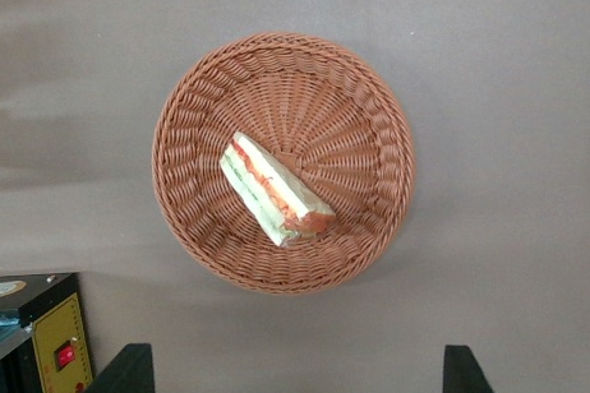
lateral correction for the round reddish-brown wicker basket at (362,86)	Right.
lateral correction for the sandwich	Left.
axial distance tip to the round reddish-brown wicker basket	0.407 meters.
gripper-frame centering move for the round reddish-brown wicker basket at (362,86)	0.039 meters right, 0.106 meters up.
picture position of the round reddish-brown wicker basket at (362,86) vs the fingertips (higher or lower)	Higher.
